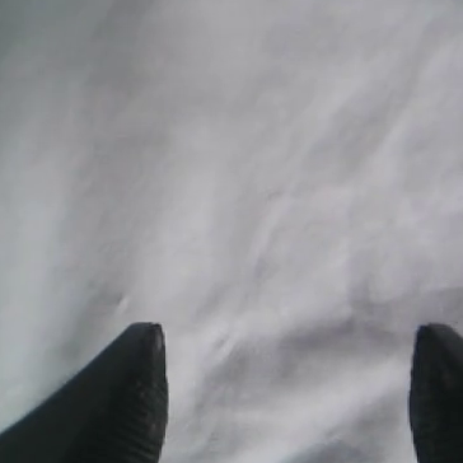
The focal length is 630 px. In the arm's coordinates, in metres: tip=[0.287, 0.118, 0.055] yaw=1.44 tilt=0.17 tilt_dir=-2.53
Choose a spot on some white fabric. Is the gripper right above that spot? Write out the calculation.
White fabric: at (285, 138)
Spot straight below the gripper: (308, 255)
Error right in the picture ≈ -0.007 m
Error up in the picture ≈ 0.033 m
Picture right, in the arm's axes = (cos(yaw), sin(yaw)) = (cos(1.44), sin(1.44)) = (0.130, 0.991)
Picture up, in the arm's axes = (-sin(yaw), cos(yaw)) = (-0.991, 0.130)
Move = error right × picture right + error up × picture up = -0.007 × (0.130, 0.991) + 0.033 × (-0.991, 0.130) = (-0.034, -0.003) m
Goal = tip + move = (0.287, 0.118) + (-0.034, -0.003) = (0.253, 0.115) m
Distance to move = √((-0.034)² + (-0.003)²) = 0.034 m
Lined up (within 0.02 m)? 0.034 ≥ 0.02, so no
